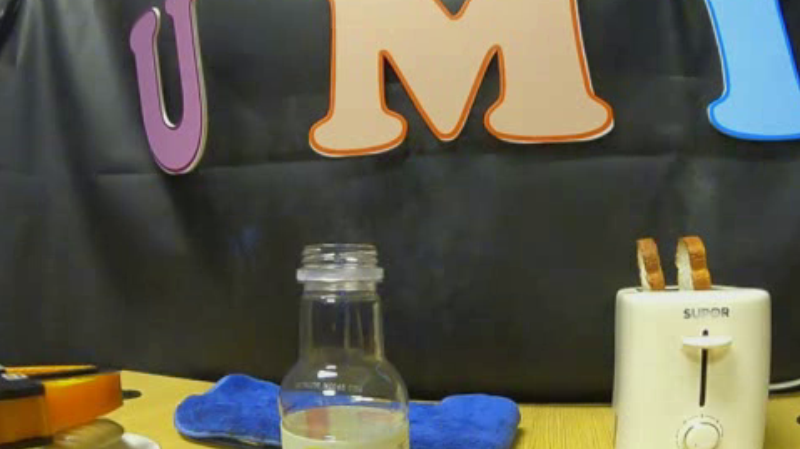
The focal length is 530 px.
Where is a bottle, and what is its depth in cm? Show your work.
Pixel: (343, 391)
Edge pixels: (283, 427), (407, 421)
Apparent span = √((407 - 283)² + (427 - 421)²) = 124 px
Real span ≈ 6.4 cm
Distance = focal length · real span / apparent span = 530 · 6.4 / 124 = 27.4 cm
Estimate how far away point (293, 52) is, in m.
0.72
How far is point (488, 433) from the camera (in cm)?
50.2
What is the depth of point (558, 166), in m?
0.67
